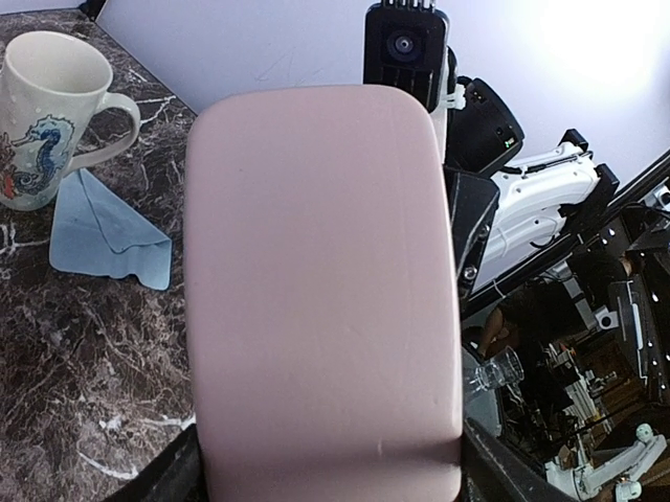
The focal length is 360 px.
Query: Depth reading at the spot at pixel x=589, y=466? Answer in cm.
Result: 65 cm
Query: Give the depth of the spot at pixel x=113, y=179 relative to the camera. Answer in cm.
Result: 35 cm
Query: camera to the spot at pixel x=179, y=450 distance pls
Answer in cm.
Result: 7 cm
